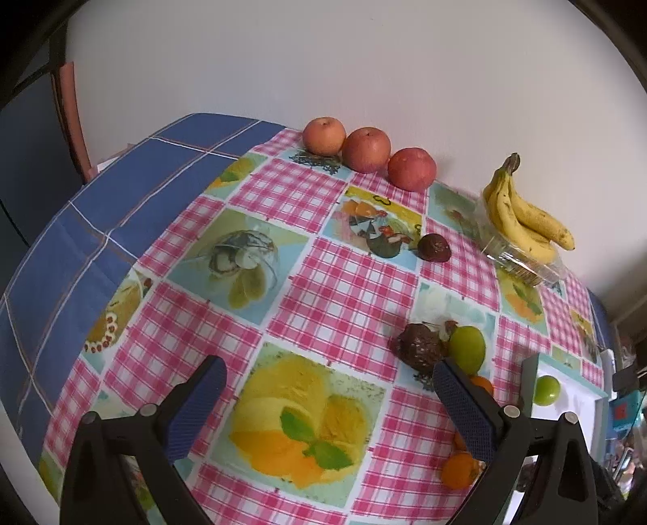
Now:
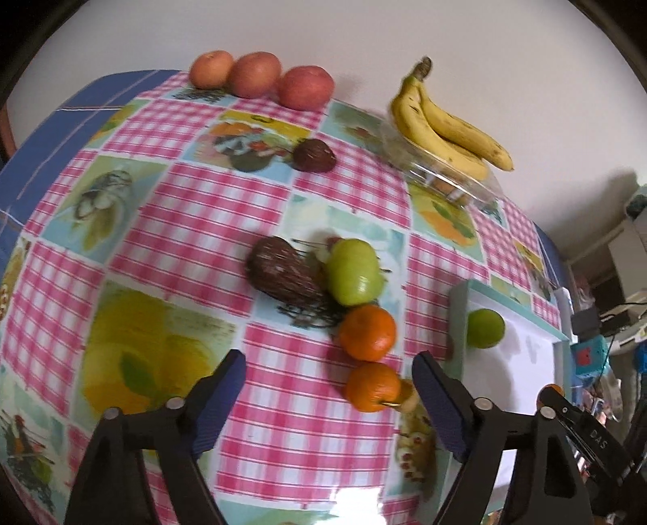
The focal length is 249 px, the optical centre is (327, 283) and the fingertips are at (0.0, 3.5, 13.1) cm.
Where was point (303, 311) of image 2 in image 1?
[430, 379]
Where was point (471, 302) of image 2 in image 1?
[537, 369]
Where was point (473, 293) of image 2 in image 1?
[540, 363]
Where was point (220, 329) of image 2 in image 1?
[373, 391]
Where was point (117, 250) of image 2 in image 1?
[273, 315]
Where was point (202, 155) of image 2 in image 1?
[341, 234]
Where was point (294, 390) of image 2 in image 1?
[422, 436]
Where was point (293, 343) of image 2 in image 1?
[424, 403]
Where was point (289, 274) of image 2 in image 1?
[431, 353]
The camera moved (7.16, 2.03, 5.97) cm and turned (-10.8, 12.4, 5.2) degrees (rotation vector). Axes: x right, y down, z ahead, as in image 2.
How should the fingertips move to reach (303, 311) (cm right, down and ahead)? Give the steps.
In image 1: (430, 379)
Lens distortion: too large to triangulate
Estimated depth ≈ 17.5 cm
Right of the camera = (x - centre x) · depth / focal length = (303 - 327) · 17.5 / 249 = -1.7 cm
Down from the camera = (y - centre y) · depth / focal length = (311 - 283) · 17.5 / 249 = 2.0 cm
Offset = (right, down, depth) - fingertips = (-1.7, 2.0, 17.5) - (0.0, 3.5, 13.1) = (-1.7, -1.5, 4.4) cm
Would closing now pinch that exact spot? no
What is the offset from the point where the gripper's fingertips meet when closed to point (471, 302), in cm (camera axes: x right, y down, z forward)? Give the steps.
In image 1: (537, 369)
Lens distortion: too large to triangulate
Estimated depth ≈ 22.8 cm
Right of the camera ≈ 15.0 cm
Down from the camera ≈ 1.9 cm
Offset = (right, down, depth) - fingertips = (15.0, 1.9, 22.8) - (0.0, 3.5, 13.1) = (15.0, -1.6, 9.7) cm
Would closing now pinch that exact spot? no
